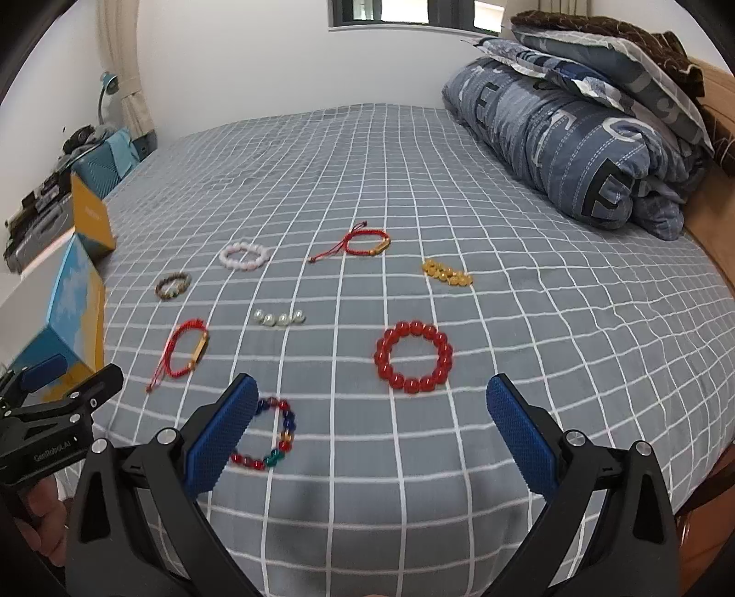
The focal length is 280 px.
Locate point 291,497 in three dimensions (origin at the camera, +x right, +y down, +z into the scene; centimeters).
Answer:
(-6.1, 14.5, 16.4)

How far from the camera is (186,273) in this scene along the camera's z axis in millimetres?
341

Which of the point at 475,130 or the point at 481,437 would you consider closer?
the point at 481,437

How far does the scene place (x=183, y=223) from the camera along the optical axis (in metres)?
0.475

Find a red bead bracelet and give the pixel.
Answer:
(412, 356)

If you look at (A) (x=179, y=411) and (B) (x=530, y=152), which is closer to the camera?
(A) (x=179, y=411)

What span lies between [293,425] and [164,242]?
17.74 inches

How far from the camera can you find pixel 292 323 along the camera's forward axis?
0.928 ft

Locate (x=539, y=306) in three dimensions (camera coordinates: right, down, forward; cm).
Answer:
(18.8, 0.8, 28.4)

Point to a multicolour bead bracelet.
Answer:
[271,436]

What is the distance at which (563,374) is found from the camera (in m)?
0.223

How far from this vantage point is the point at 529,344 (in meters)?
0.253

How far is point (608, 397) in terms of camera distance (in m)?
0.192

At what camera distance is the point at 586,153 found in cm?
33.1

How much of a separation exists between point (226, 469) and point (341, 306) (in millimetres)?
197

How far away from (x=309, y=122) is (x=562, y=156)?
89.7cm

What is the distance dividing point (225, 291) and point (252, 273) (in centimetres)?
4.4

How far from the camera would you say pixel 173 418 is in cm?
19.8

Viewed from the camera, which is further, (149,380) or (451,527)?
(149,380)
